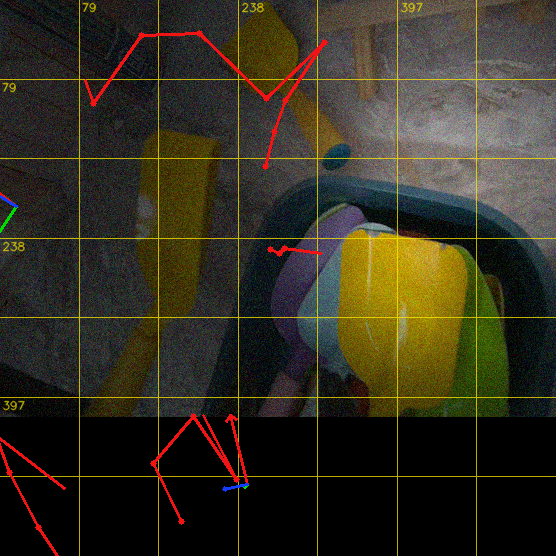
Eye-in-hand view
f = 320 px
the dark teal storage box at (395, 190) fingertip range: 12.2cm
